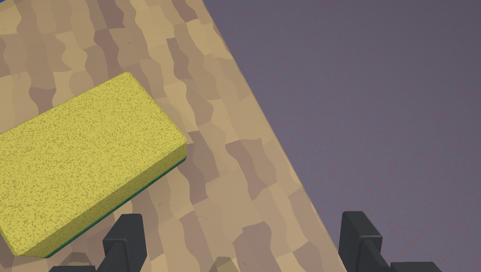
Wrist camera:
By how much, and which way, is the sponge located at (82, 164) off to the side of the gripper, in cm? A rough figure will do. 10 centimeters left
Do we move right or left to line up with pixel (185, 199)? left
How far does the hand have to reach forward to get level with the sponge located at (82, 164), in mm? ~49 millimeters
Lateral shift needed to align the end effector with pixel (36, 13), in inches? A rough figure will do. 8 inches left
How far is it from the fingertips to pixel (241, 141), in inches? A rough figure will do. ~5 inches
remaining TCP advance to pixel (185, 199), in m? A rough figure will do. ~0.08 meters
